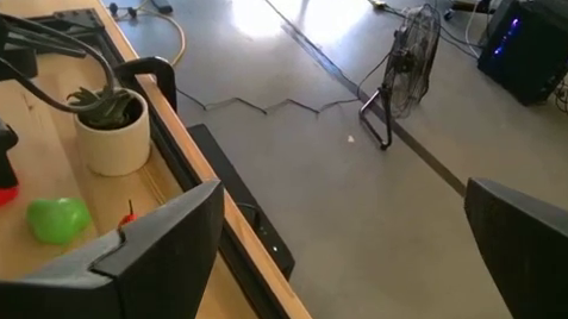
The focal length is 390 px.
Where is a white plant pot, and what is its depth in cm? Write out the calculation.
Pixel: (113, 149)
Endpoints: (82, 154), (148, 121)
Size in the image = √((148 − 82)² + (154 − 121)²) = 74 px
Real size ≈ 8.1 cm
Distance = focal length × real size ÷ size in the image = 390 × 8.1 ÷ 74 = 42.7 cm
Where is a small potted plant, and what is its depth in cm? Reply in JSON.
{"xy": [113, 125], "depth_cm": 42.2}
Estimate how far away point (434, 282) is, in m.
1.413
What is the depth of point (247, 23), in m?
2.460
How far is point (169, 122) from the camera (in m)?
0.514
